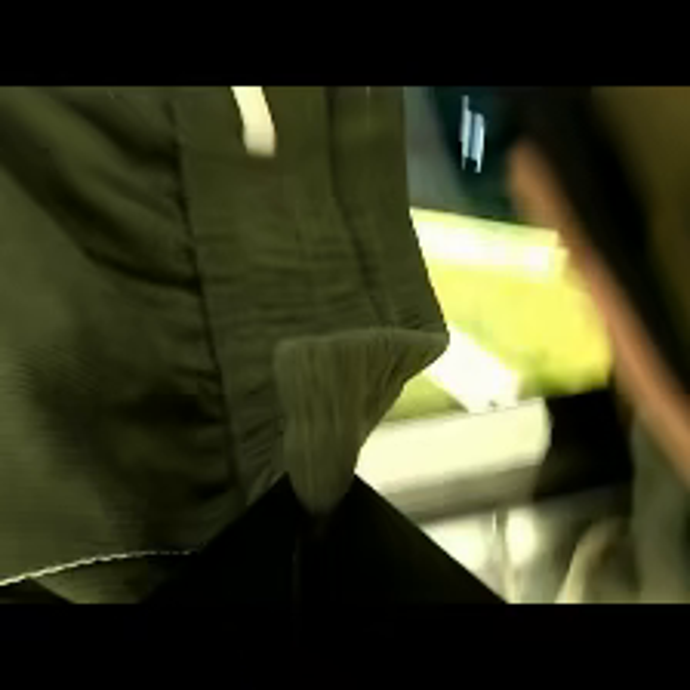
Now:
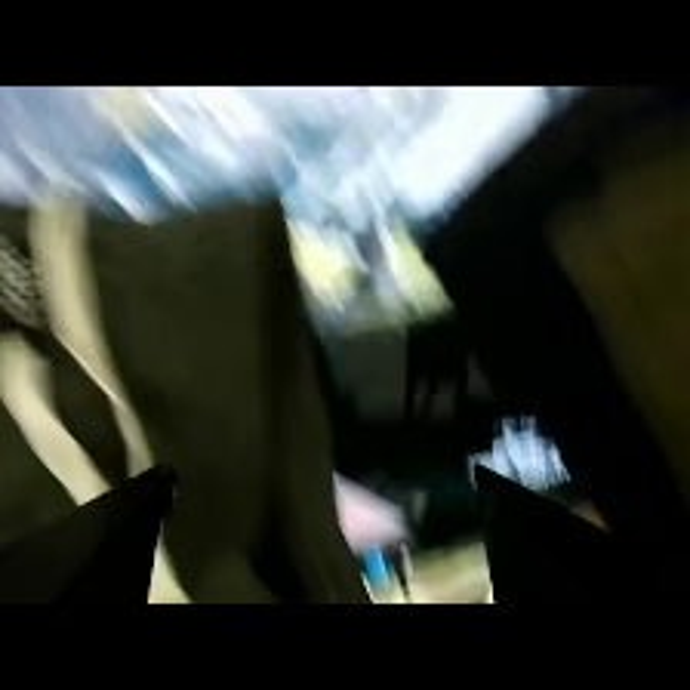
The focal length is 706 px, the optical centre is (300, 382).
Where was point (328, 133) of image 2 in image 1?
out of view
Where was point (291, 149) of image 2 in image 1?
out of view
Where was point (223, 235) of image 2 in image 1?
out of view
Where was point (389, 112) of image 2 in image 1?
out of view
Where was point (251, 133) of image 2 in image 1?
out of view
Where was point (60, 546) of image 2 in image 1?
on the gripper
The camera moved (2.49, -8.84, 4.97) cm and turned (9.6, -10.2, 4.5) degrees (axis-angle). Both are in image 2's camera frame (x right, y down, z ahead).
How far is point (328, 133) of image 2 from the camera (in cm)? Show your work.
Match in image 1: out of view, so can't triangulate
Depth by eye ≈ 31.8 cm
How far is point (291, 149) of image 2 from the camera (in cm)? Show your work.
Match in image 1: out of view, so can't triangulate
Depth by eye ≈ 31.9 cm
